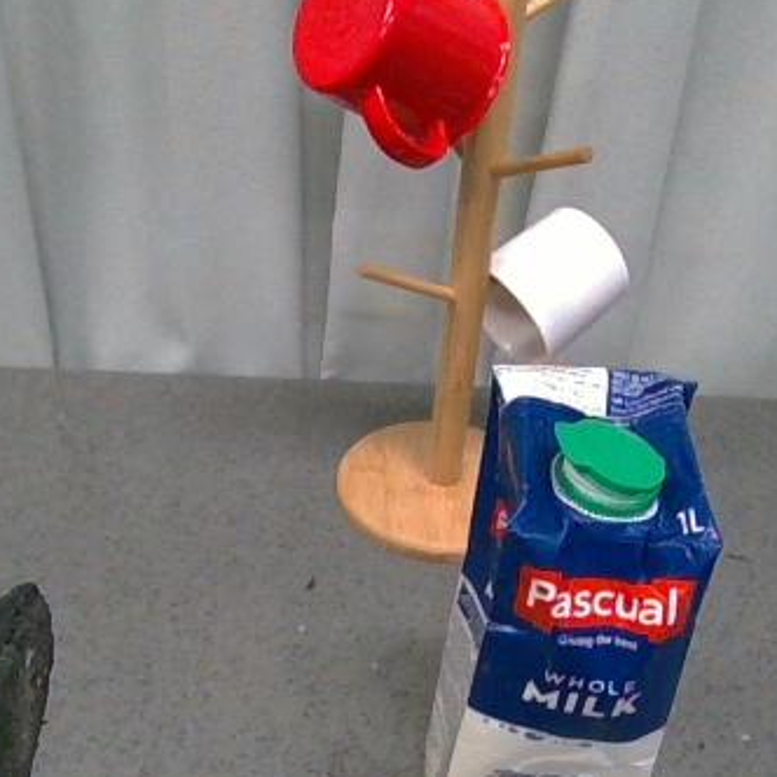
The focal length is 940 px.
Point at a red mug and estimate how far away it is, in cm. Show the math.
Position in the image: (403, 43)
Edges: (303, 4), (492, 102)
Span in pixels = √((492 − 303)² + (102 − 4)²) = 213 px
Real span ≈ 9.3 cm
Distance from the camera = focal length × real span / span in pixels = 940 × 9.3 / 213 = 41.0 cm
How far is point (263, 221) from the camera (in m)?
0.633
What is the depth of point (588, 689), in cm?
28.4
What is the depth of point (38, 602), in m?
0.095
